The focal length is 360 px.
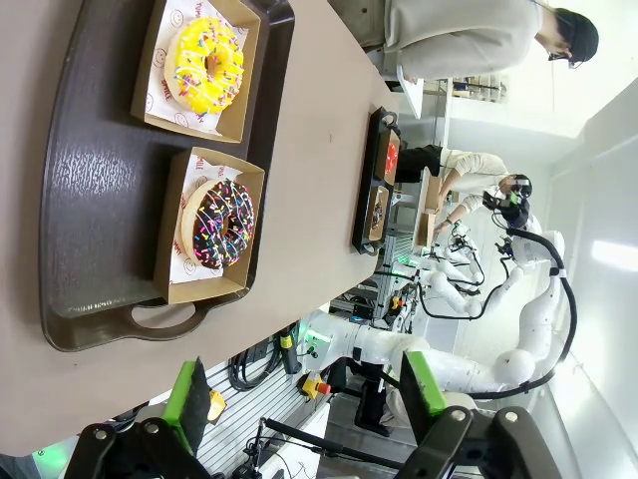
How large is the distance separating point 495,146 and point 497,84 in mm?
814

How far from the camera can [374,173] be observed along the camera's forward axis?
3.009 feet

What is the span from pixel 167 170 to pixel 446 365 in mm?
877

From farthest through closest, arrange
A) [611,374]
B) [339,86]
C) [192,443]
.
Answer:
1. [611,374]
2. [339,86]
3. [192,443]

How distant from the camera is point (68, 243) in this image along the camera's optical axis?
23.8 centimetres

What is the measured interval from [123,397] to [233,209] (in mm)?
229

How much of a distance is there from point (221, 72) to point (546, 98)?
15.673ft

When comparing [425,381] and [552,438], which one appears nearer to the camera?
[425,381]

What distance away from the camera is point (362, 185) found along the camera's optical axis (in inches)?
35.77

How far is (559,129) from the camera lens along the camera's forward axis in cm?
355.9

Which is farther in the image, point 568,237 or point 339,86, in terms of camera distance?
point 568,237

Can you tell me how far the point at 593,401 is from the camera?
2223mm

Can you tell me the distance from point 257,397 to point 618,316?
10.093 feet

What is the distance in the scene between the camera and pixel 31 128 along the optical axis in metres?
0.19

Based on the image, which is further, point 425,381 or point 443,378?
point 443,378

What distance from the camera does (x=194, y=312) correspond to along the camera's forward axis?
15.66 inches

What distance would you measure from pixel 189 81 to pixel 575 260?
4330mm

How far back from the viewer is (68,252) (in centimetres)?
23.9

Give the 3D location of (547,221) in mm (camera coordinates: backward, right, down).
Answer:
(-4562, 3474, -380)

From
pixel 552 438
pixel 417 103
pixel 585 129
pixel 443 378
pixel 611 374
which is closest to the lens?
pixel 443 378

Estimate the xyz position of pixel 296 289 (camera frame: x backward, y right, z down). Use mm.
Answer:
(-672, -30, 80)

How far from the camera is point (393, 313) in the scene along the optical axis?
2657 millimetres

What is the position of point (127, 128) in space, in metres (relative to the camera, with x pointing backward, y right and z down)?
(-0.270, -0.158, -0.101)
